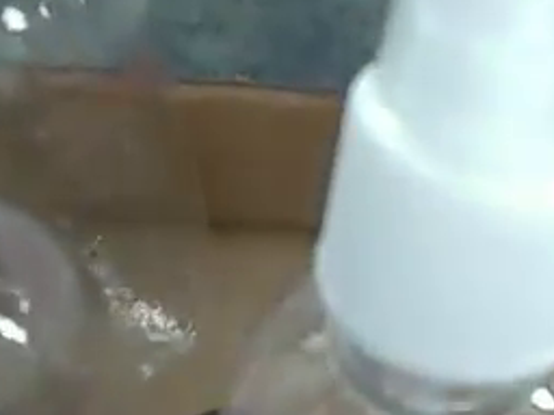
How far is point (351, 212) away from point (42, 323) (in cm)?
4.8

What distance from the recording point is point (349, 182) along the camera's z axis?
0.233 feet

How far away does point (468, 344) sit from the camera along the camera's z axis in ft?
0.241

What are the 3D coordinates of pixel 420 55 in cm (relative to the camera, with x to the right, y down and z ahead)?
(0.9, -1.0, 6.3)

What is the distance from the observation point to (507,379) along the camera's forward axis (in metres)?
0.076

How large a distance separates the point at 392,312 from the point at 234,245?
0.151 meters

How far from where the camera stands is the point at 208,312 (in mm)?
215

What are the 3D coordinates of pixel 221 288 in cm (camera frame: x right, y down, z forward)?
(-1.2, 1.8, 21.8)

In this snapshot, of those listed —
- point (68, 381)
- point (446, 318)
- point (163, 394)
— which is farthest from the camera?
point (163, 394)

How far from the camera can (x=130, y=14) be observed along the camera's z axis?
0.148 m

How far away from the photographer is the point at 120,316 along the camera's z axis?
21.4 cm

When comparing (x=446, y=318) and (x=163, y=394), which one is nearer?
(x=446, y=318)

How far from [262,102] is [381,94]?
13.2 cm

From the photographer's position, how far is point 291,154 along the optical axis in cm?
20.5

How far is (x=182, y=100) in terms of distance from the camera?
200 millimetres

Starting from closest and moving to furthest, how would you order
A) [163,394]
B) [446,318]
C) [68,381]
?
1. [446,318]
2. [68,381]
3. [163,394]

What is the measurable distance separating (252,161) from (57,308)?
0.102 metres

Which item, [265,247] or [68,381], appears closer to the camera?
[68,381]

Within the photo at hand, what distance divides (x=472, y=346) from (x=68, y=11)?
0.089 m

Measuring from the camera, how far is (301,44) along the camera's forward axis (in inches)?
10.44

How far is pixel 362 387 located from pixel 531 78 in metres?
0.034

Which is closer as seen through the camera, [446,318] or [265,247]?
[446,318]

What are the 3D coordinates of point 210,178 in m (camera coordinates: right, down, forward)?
(-0.014, -0.006, 0.213)
